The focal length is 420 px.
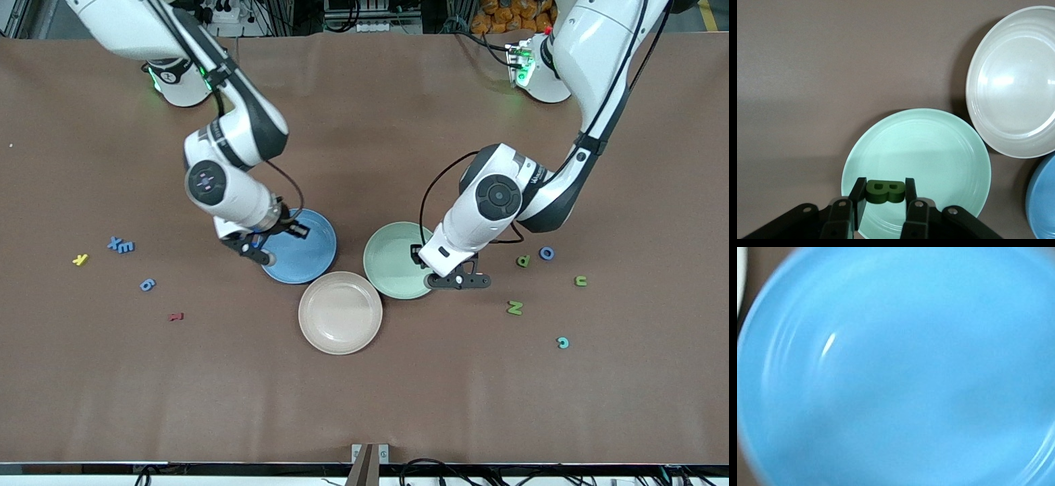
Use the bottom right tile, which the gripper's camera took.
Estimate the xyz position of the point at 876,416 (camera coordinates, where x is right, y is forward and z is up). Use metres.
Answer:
(-0.011, 0.240, -0.028)

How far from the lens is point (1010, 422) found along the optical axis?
9.13 inches

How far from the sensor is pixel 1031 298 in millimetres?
210

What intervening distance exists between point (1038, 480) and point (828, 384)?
128mm

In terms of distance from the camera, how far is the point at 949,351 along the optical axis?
0.226 metres

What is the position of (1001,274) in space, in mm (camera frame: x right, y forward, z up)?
(51, 207, 44)

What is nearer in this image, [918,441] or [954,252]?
[954,252]

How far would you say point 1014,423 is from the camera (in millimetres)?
232

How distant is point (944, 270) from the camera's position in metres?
0.209

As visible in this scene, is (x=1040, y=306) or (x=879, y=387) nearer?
(x=1040, y=306)

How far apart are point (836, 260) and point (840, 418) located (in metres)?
0.089

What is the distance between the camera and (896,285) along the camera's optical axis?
0.707 ft

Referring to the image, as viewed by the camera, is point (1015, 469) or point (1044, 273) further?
point (1015, 469)

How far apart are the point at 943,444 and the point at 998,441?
0.031 meters

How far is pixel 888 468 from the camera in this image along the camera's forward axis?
24.8cm

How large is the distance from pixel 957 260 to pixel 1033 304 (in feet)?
0.142

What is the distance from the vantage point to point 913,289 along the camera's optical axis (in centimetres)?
21.6

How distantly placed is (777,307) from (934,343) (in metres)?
0.083

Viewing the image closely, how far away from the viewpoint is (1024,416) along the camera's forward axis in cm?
22.9

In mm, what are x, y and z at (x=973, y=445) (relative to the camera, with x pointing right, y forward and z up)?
(44, 239, -45)

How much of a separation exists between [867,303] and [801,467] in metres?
0.103
